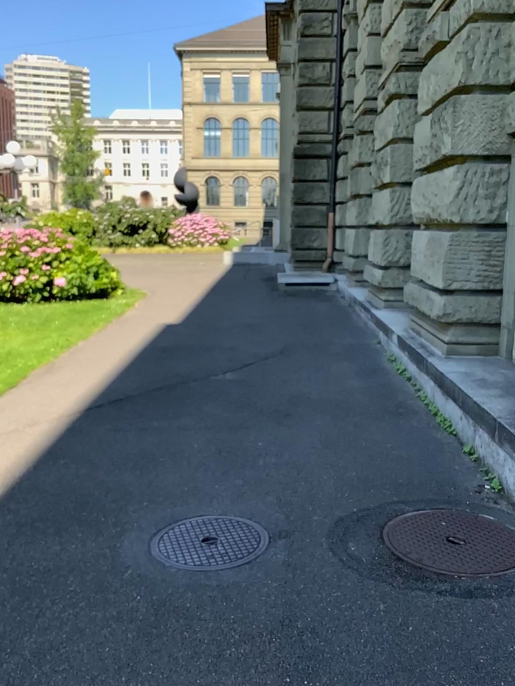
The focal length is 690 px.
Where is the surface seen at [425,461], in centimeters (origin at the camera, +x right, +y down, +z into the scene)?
(99, 70, 410)

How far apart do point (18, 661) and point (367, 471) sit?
2.19 m

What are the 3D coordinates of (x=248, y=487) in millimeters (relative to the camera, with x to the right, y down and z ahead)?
(-51, 783, 3776)

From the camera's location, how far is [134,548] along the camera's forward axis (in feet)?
10.2

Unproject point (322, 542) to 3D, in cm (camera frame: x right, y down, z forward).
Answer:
(29, 90, 314)

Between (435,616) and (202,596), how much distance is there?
0.88 metres

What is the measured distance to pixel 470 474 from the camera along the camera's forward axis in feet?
12.8

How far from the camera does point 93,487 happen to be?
12.4 feet

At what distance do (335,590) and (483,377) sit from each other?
227cm

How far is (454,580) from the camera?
279 cm

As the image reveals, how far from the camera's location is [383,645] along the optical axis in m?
2.39

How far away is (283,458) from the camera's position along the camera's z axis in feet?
13.7

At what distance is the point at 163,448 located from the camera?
4353 millimetres

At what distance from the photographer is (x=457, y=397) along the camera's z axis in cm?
447

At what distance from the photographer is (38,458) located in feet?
13.8
